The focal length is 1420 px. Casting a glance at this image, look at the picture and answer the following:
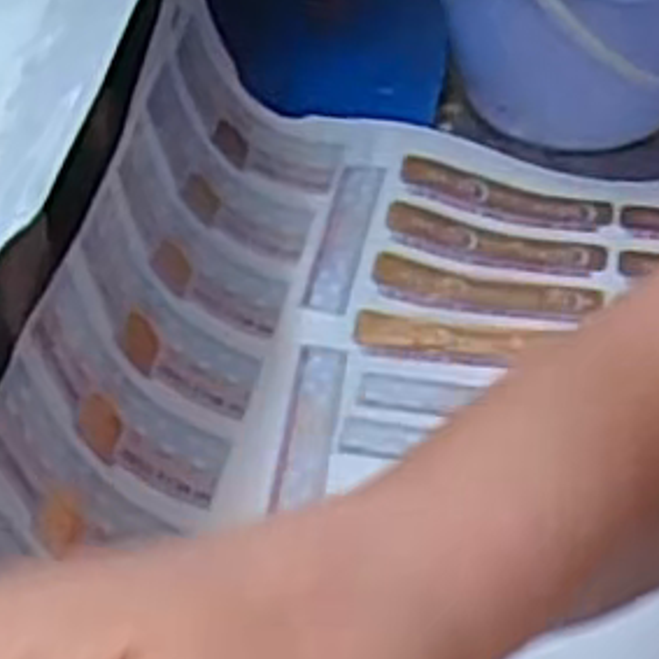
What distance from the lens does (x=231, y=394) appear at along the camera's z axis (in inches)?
20.59

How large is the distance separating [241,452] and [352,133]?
6.93 inches

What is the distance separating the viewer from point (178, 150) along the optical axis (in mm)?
559

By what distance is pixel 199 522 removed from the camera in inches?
18.96

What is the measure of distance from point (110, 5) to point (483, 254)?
18.9cm

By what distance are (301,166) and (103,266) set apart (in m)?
0.15

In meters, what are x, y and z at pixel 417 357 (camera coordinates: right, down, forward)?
(0.034, 0.011, 0.543)

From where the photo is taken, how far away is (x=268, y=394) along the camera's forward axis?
1.735 feet

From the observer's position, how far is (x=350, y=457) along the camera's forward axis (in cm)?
50.9

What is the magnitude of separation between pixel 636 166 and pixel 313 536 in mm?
429

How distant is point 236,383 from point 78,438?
0.08 meters

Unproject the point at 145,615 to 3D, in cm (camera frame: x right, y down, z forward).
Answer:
(-2.9, 4.6, 22.9)

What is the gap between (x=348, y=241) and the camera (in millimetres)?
582

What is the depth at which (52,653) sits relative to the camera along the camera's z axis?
228mm

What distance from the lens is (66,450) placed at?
45.5cm

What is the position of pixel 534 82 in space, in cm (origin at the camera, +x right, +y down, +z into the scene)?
(9.3, -11.2, 64.4)

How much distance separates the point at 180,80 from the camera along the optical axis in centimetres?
57.0

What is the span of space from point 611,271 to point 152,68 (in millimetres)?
199
